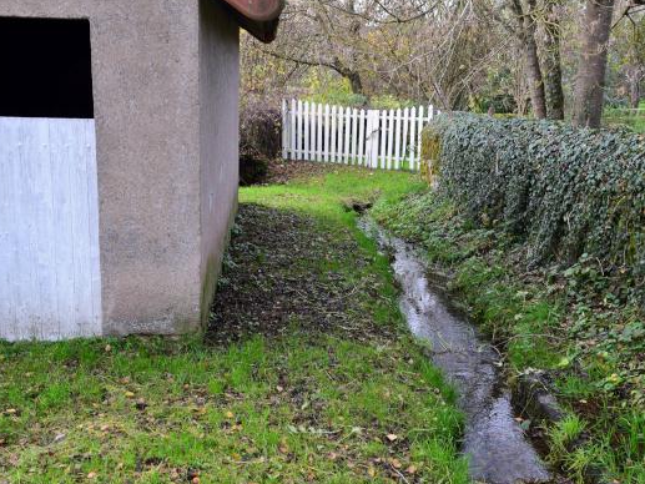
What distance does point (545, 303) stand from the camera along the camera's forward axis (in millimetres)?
6944

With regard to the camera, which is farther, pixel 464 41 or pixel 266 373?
pixel 464 41

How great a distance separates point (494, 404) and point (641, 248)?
1914 mm

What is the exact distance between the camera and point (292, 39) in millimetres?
20343

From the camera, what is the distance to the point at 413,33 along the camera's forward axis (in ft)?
48.0

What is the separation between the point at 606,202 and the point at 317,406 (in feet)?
11.8

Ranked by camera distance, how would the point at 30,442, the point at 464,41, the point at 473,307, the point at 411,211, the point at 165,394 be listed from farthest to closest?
1. the point at 464,41
2. the point at 411,211
3. the point at 473,307
4. the point at 165,394
5. the point at 30,442

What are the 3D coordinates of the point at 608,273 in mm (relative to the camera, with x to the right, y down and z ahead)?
(2808, 313, 6610)

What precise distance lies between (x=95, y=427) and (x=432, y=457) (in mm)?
2214

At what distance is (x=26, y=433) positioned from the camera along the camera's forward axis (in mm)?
4268

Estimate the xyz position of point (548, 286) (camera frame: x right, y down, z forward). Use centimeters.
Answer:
(243, 48, 724)

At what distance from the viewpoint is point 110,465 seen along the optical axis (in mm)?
3905

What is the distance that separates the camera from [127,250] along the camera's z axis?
222 inches

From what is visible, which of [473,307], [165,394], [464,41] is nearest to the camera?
[165,394]

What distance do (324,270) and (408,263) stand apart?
6.16ft

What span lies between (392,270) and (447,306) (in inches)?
57.6

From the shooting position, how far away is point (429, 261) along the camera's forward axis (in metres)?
10.0

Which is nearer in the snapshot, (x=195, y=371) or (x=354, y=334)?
(x=195, y=371)

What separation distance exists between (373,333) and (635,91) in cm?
2316

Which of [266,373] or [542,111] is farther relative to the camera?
[542,111]

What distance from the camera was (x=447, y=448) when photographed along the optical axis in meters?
4.56

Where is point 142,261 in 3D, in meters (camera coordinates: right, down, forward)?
(-1.54, 0.17, 5.66)

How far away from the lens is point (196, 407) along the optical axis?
4.73 meters
